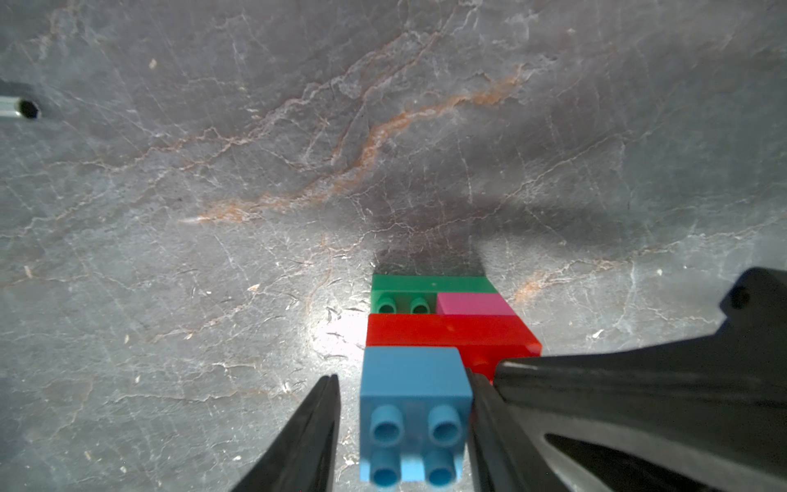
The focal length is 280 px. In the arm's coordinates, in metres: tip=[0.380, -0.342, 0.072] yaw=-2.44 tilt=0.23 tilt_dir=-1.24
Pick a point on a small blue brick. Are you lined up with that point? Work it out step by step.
Small blue brick: pixel (410, 383)
Spot straight below the gripper: (397, 395)
Gap right in the picture ≈ 0.002 m
Gap up in the picture ≈ 0.015 m
Picture right, in the arm's axes = (cos(yaw), sin(yaw)) = (cos(-2.44), sin(-2.44)) = (-0.764, -0.645)
Picture up, in the arm's axes = (-sin(yaw), cos(yaw)) = (0.645, -0.764)
Move = gap right × picture right + gap up × picture up = 0.002 × (-0.764, -0.645) + 0.015 × (0.645, -0.764) = (0.008, -0.013) m
Target = tip + move = (0.380, -0.342) + (0.008, -0.013) = (0.388, -0.355) m
Distance to move = √(0.008² + (-0.013)²) = 0.015 m
Lined up (within 0.02 m)? 0.015 < 0.02, so yes
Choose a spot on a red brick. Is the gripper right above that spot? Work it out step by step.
Red brick: pixel (447, 331)
Spot straight below the gripper: (397, 395)
Gap right in the picture ≈ 0.020 m
Gap up in the picture ≈ 0.016 m
Picture right, in the arm's axes = (cos(yaw), sin(yaw)) = (cos(-2.44), sin(-2.44)) = (-0.764, -0.645)
Picture up, in the arm's axes = (-sin(yaw), cos(yaw)) = (0.645, -0.764)
Move = gap right × picture right + gap up × picture up = 0.020 × (-0.764, -0.645) + 0.016 × (0.645, -0.764) = (-0.005, -0.025) m
Target = tip + move = (0.380, -0.342) + (-0.005, -0.025) = (0.375, -0.367) m
Distance to move = √((-0.005)² + (-0.025)²) = 0.025 m
Lined up (within 0.02 m)? 0.025 ≥ 0.02, so no
